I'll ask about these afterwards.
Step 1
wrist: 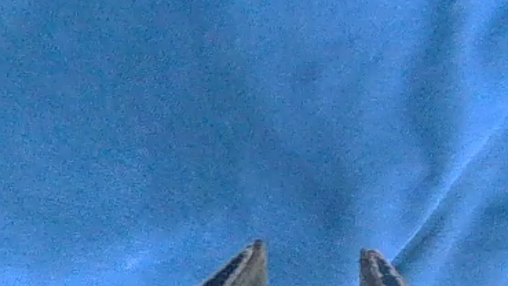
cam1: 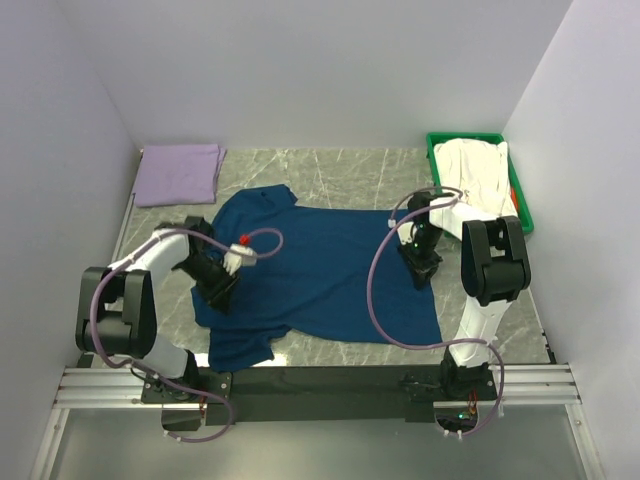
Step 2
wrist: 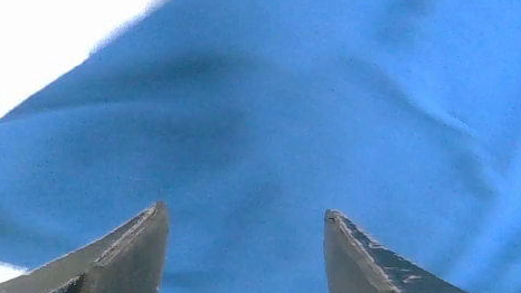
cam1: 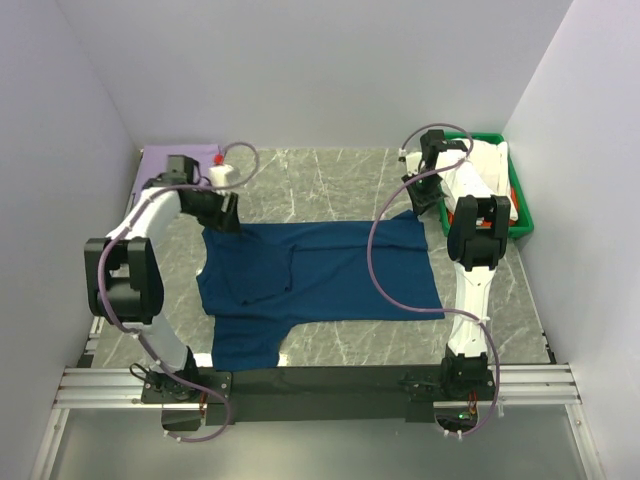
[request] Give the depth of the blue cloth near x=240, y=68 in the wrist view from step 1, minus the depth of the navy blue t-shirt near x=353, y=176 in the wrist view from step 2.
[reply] -12.8 cm
